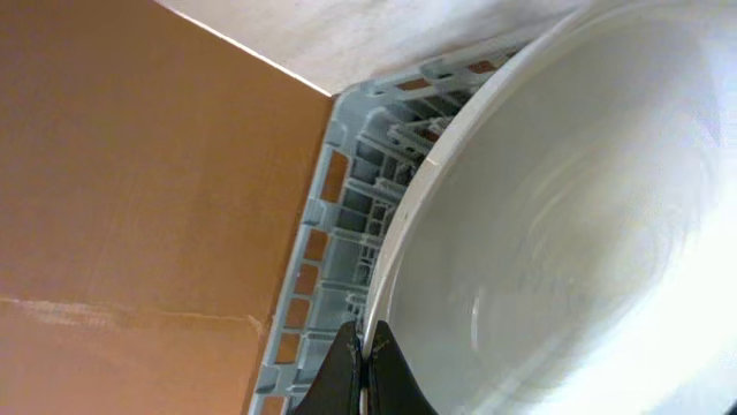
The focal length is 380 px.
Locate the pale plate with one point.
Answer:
[576,231]

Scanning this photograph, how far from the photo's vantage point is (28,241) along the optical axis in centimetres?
44.8

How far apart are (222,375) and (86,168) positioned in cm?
36.5

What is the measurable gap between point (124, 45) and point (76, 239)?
0.854 ft

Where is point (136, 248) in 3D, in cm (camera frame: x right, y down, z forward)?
(-32.3, 5.6, 51.4)

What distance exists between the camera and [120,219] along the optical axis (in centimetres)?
50.1

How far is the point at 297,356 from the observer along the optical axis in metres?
0.425

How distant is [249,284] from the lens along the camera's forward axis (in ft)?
2.013

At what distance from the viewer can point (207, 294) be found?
57.6 cm

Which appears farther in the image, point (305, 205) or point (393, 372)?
point (305, 205)

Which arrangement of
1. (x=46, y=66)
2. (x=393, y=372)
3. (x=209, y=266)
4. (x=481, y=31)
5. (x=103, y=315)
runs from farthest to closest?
1. (x=209, y=266)
2. (x=103, y=315)
3. (x=46, y=66)
4. (x=481, y=31)
5. (x=393, y=372)

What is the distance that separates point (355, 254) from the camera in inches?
17.75

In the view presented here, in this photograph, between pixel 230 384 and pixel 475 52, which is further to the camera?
pixel 230 384

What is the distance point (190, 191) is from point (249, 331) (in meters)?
0.247

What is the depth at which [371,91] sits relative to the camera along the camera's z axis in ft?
1.359

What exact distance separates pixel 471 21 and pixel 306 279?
327 millimetres

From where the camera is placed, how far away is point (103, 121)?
482 mm

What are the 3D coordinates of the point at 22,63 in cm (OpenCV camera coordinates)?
(-40.6, -16.8, 43.3)
